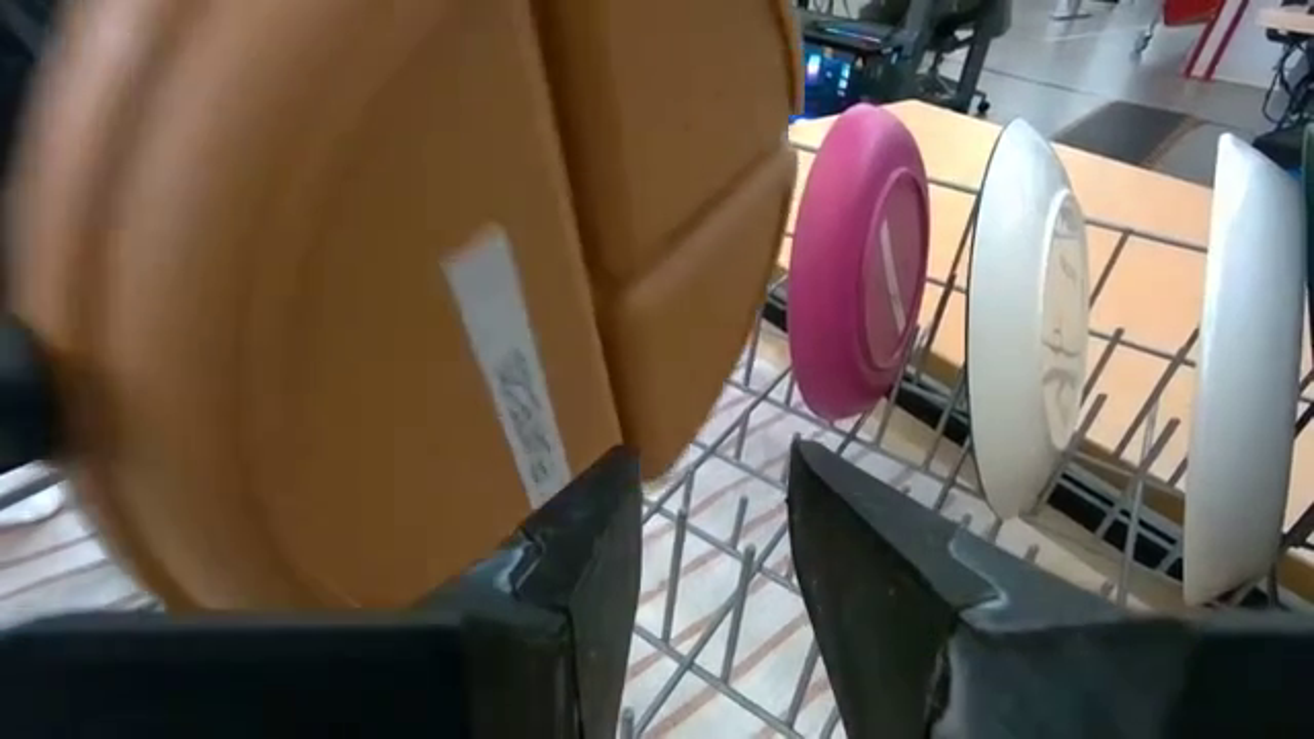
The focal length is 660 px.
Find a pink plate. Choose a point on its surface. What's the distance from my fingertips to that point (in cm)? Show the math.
Where the fingertips would meet: pixel (721, 476), depth ≈ 10.9 cm
Pink plate: pixel (865, 216), depth ≈ 34.2 cm
Ahead = object depth - fingertip depth = 34.2 - 10.9 = 23.3 cm
Right of the fingertips ≈ 9.7 cm
Down from the fingertips ≈ -9.5 cm
Distance = √(ahead² + right² + down²) = √(23.3² + 9.7² + (-9.5)²) = 27.0 cm
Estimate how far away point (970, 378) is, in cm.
28.2
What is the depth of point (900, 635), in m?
0.068
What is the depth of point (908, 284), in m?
0.417
